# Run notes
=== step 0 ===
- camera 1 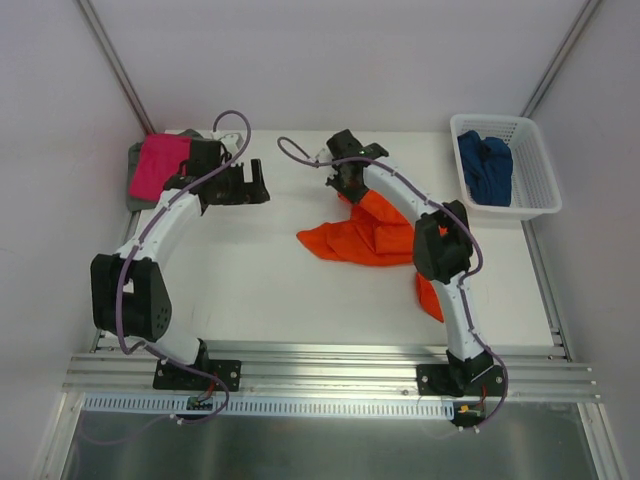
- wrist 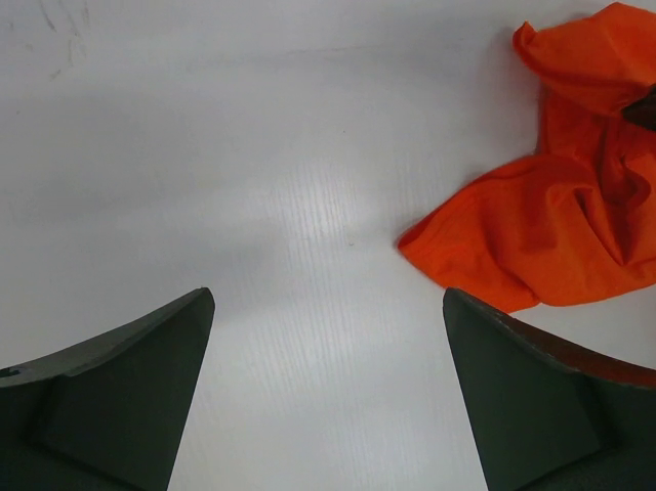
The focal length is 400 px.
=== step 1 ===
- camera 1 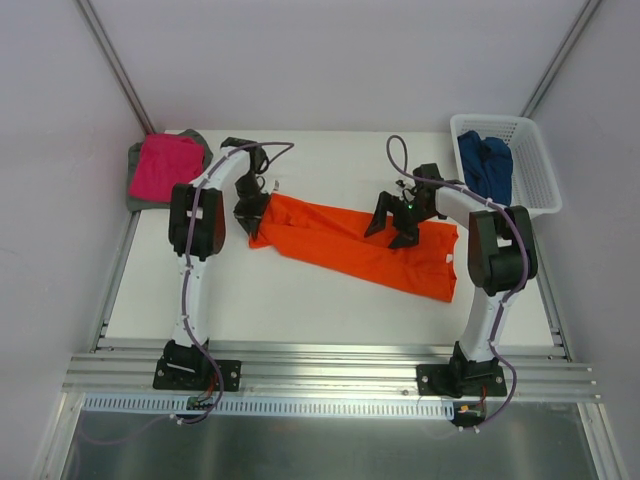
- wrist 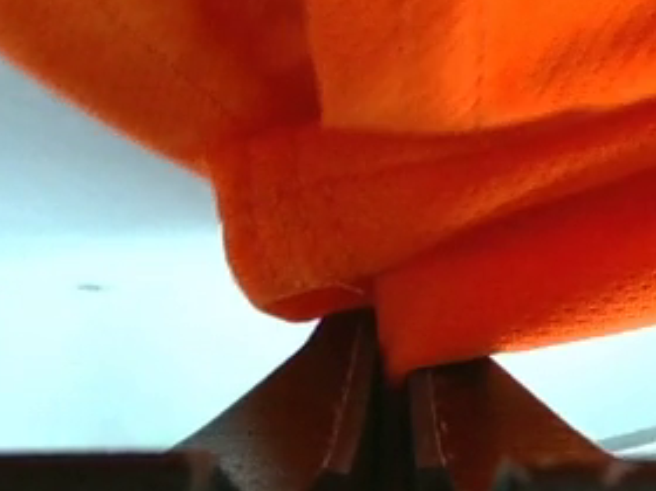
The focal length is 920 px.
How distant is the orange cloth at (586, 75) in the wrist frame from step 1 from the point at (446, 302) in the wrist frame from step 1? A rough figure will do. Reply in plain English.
Looks like 32 millimeters.

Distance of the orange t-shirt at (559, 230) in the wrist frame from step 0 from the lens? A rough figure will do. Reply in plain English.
The camera is 314 millimeters from the orange t-shirt at (559, 230) in the wrist frame from step 0.

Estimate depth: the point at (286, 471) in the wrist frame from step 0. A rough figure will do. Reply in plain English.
Around 308 millimeters.

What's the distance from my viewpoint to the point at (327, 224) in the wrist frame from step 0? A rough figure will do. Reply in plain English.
It's 292 millimeters away.

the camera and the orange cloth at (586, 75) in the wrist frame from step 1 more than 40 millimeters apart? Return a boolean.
True

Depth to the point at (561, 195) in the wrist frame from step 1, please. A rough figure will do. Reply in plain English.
That's 114 millimeters.

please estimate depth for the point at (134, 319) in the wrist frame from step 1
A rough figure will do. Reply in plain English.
The depth is 185 millimeters.

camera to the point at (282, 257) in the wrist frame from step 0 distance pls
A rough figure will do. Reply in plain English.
285 millimeters or so.

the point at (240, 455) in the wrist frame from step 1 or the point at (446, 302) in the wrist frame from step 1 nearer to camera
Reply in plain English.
Going with the point at (240, 455) in the wrist frame from step 1.

